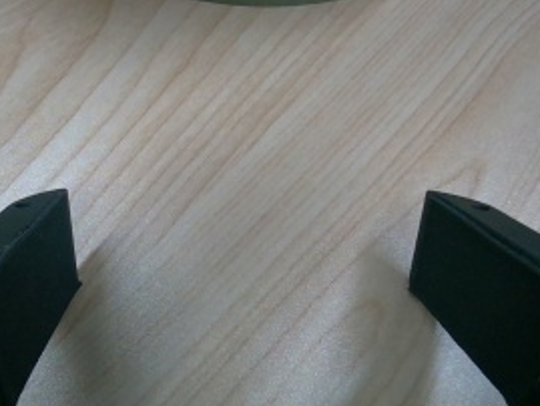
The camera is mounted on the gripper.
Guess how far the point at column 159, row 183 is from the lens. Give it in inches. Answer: 4.4
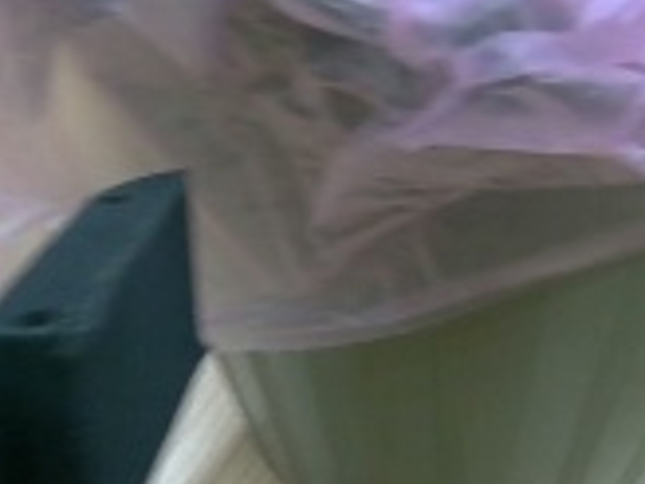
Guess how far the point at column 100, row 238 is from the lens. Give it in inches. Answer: 3.4
